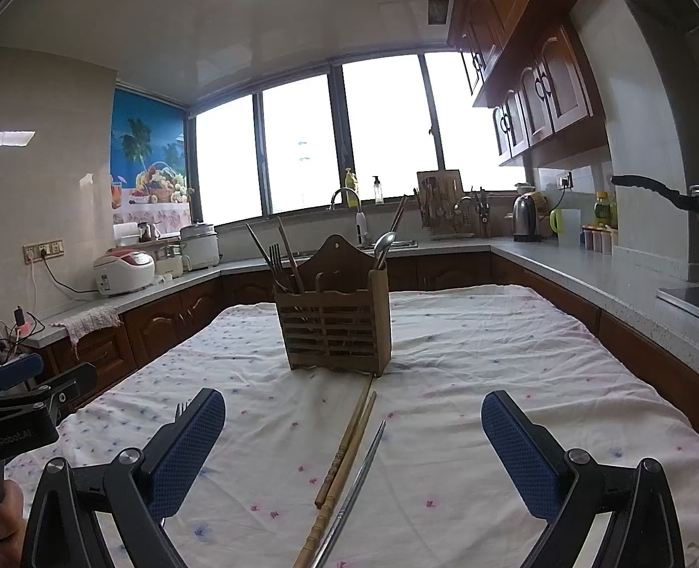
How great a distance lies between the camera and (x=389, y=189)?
2.071 metres

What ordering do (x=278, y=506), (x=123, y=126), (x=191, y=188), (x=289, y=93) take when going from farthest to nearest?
(x=191, y=188), (x=289, y=93), (x=123, y=126), (x=278, y=506)

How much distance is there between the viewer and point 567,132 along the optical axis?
874mm

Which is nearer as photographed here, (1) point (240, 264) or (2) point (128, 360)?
(2) point (128, 360)

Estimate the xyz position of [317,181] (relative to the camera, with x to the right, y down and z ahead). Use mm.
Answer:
(-230, -749, 2174)

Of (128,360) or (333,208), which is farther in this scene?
(333,208)

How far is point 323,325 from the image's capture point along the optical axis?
410 mm

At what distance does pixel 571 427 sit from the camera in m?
0.213

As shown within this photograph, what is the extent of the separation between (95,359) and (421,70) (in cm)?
255.8

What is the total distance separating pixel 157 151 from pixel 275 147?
3.115 feet

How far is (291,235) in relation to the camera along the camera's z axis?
212.8cm

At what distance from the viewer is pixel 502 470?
0.192 metres

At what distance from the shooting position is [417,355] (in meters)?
0.437

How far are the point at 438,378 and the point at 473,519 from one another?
0.214m

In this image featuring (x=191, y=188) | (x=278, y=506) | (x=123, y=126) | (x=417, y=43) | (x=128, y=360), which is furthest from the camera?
(x=191, y=188)

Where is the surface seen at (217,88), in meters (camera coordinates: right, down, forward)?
(-1.100, -1.652, 2.035)

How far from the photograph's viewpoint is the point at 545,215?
148.8 centimetres

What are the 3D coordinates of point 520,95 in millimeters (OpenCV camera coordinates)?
(831, -938, 1136)

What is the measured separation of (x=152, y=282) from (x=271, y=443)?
4.841 ft

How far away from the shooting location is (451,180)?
67.54 inches

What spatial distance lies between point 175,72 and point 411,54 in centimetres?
171.6

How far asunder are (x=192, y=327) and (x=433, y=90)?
2.191 meters

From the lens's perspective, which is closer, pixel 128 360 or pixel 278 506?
pixel 278 506
